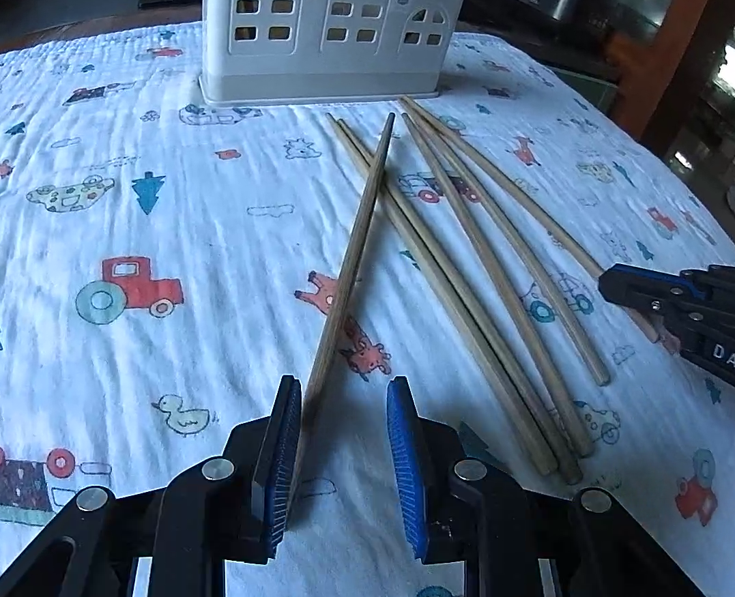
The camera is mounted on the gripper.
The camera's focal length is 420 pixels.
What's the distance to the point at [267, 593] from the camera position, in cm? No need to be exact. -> Around 10 centimeters.
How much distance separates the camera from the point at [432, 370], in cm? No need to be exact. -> It's 16 centimeters away.
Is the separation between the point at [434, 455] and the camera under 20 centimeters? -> yes
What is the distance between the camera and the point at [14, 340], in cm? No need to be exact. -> It's about 12 centimeters away.
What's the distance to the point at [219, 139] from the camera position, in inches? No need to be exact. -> Depth: 9 inches.
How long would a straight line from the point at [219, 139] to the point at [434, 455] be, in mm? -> Just about 216 millimeters.
